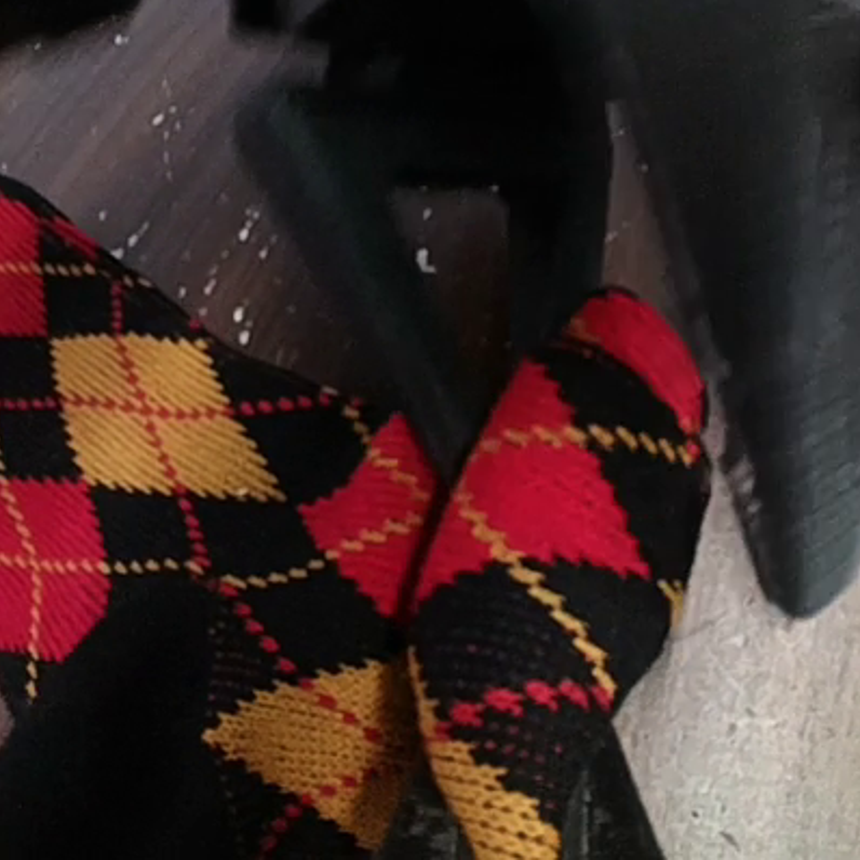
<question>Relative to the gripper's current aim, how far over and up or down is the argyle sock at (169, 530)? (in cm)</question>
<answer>Roughly 5.4 centimetres to the left and 2.0 centimetres up.</answer>
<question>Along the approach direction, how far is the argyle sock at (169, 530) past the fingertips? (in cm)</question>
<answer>Looks like 1.8 centimetres.</answer>
